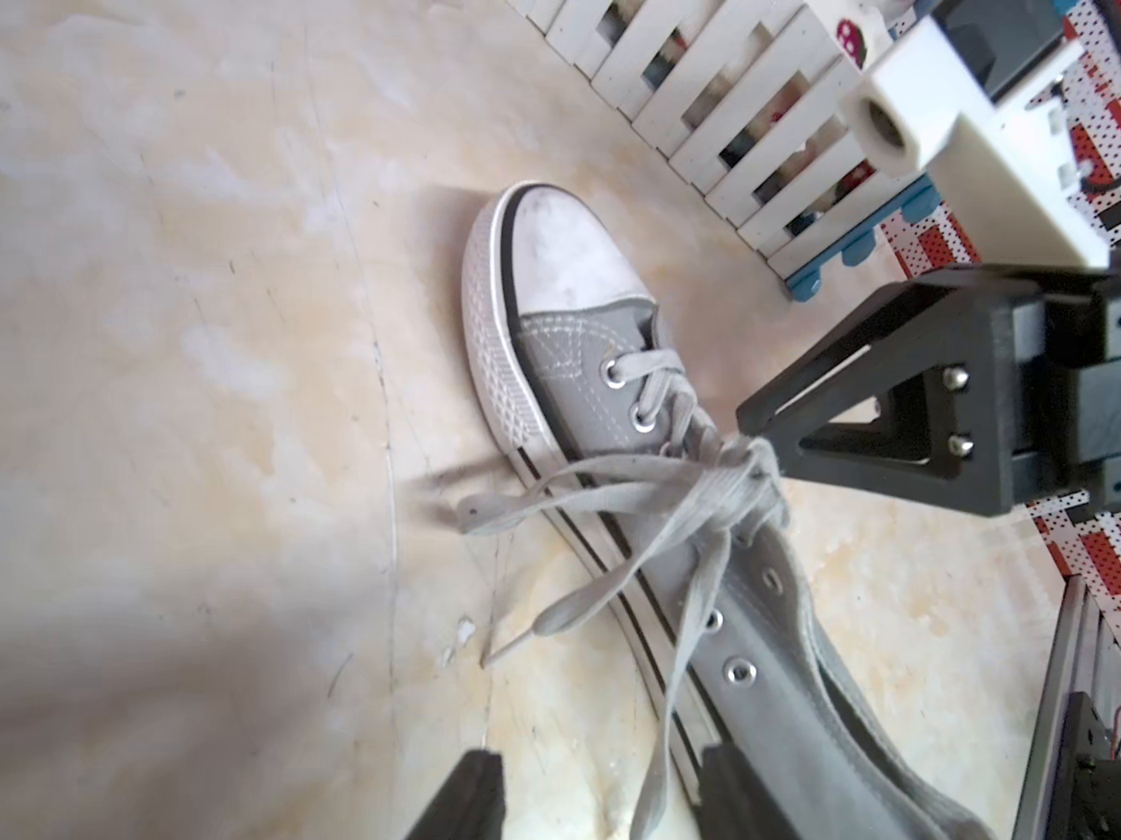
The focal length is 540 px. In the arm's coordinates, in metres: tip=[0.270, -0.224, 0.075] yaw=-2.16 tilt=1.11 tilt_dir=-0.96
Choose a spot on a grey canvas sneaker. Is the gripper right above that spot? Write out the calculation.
Grey canvas sneaker: at (661, 494)
Spot straight below the gripper: (451, 788)
Gap right in the image: about 0.032 m
Gap up in the image: about 0.068 m
Image right, in the arm's axes = (cos(yaw), sin(yaw)) = (cos(-2.16), sin(-2.16)) = (-0.556, -0.831)
Image up, in the arm's axes = (-sin(yaw), cos(yaw)) = (0.831, -0.556)
Move = gap right * image right + gap up * image up = 0.032 * (-0.556, -0.831) + 0.068 * (0.831, -0.556) = (0.039, -0.064) m
Target = tip + move = (0.270, -0.224) + (0.039, -0.064) = (0.309, -0.288) m
Distance to move = sqrt(0.039^2 + (-0.064)^2) = 0.075 m
Lined up (within 0.02 m)? 0.075 >= 0.02, so no
